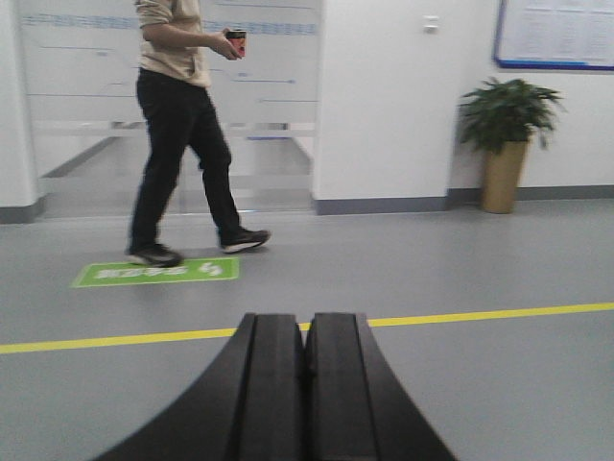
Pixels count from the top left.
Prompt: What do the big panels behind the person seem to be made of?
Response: They seem to be made of glass.

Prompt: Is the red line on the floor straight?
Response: The line is yellow, but straight.

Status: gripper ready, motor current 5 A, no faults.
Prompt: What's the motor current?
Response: 5 A

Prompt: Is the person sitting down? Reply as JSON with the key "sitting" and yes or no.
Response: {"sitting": "no"}

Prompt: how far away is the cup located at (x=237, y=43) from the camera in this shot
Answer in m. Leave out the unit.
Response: 2.1

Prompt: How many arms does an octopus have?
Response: Eight arms

